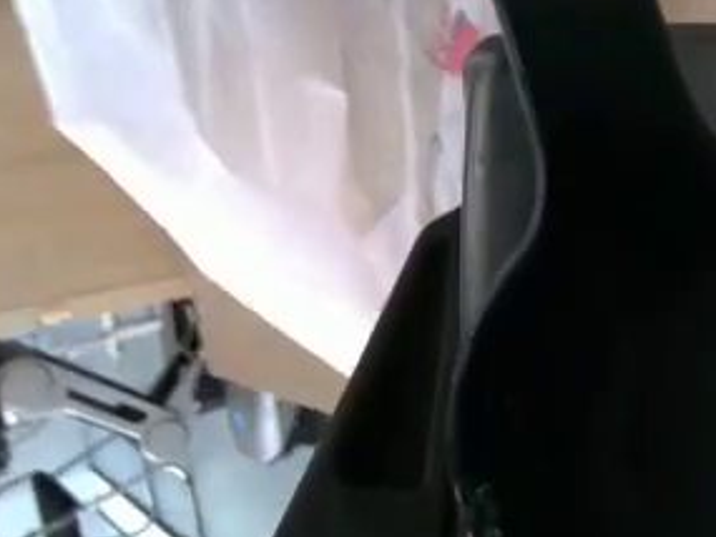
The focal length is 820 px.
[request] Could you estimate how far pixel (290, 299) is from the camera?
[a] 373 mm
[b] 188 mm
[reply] a
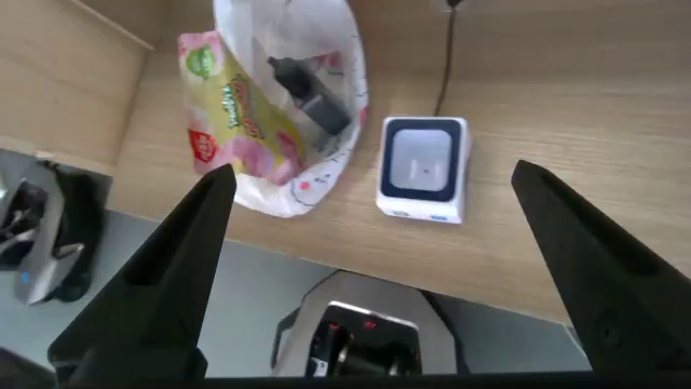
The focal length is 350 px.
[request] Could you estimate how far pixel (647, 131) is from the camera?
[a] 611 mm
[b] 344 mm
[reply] b
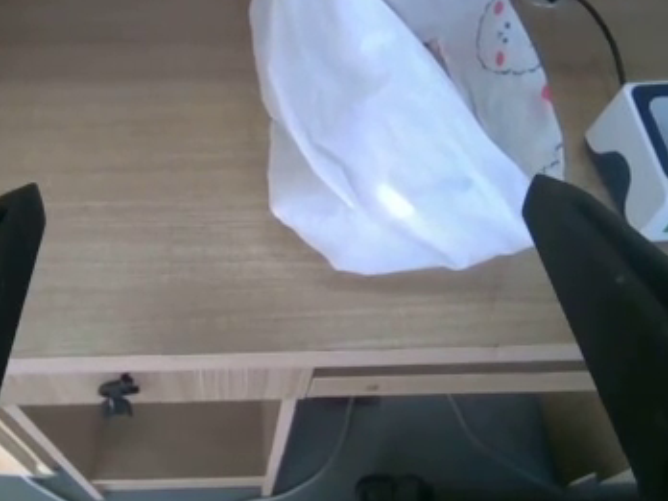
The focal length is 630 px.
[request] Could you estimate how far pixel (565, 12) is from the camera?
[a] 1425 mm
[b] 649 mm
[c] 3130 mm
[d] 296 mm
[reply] b
